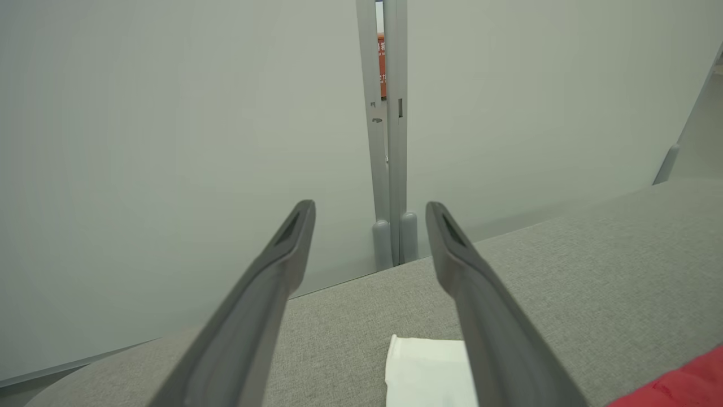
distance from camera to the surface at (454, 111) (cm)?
53.8 cm
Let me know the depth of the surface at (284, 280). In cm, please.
7.6 cm
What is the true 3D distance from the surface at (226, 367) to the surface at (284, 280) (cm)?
2.6 cm
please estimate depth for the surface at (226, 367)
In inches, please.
2.1 in
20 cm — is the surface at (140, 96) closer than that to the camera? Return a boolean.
false
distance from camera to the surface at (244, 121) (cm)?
44.6 cm
